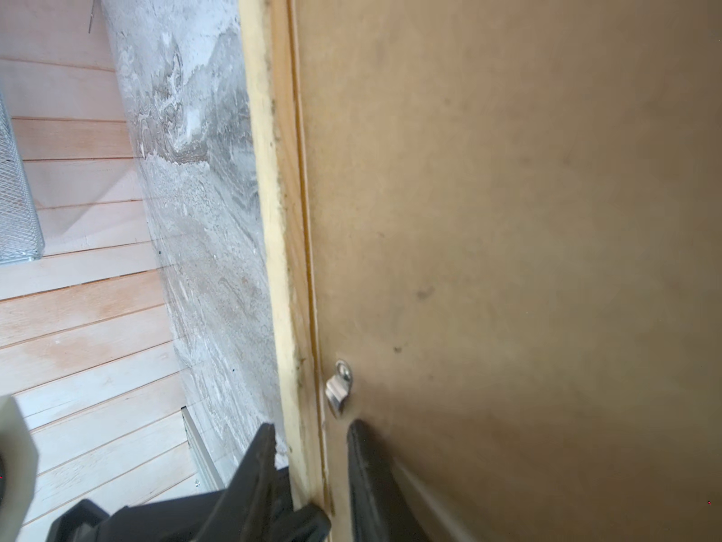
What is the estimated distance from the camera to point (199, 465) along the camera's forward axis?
0.51m

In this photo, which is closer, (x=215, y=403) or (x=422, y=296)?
(x=422, y=296)

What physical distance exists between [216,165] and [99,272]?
46.0 cm

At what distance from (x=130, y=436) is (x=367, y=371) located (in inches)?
26.15

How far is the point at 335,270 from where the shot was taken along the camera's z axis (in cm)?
9.1

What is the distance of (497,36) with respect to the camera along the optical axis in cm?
4.9

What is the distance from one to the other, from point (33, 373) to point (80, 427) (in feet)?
0.39

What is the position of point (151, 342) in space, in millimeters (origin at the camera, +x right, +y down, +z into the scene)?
(-397, 127, 520)

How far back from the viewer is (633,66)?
41 mm

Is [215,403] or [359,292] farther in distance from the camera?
[215,403]

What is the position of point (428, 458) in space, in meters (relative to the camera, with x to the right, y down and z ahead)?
(0.016, 0.043, 0.079)

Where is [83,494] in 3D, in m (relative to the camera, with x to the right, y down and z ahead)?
(-0.494, 0.376, 0.472)

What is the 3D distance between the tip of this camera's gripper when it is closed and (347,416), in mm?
15

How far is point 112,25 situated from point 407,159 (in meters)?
0.48

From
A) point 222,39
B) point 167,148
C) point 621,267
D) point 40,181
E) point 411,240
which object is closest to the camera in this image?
point 621,267

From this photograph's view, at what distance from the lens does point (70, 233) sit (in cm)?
41.6

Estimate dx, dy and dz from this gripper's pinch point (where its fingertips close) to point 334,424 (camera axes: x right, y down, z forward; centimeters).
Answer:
(0.7, 0.2, 1.5)

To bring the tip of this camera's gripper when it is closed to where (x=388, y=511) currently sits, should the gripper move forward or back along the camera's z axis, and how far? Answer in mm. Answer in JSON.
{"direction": "back", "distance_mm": 30}

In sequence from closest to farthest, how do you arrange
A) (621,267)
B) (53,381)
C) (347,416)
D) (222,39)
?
(621,267)
(347,416)
(222,39)
(53,381)

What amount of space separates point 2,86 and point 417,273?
629 millimetres

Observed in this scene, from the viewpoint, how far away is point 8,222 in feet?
1.10

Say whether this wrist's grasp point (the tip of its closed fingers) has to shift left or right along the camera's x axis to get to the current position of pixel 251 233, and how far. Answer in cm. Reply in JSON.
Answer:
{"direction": "left", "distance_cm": 4.1}

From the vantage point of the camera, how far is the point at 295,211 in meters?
0.10

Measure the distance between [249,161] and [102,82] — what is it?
516 mm

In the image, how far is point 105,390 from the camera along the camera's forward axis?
1.565ft

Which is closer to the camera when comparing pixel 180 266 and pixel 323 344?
pixel 323 344

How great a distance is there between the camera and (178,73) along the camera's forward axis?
0.18m
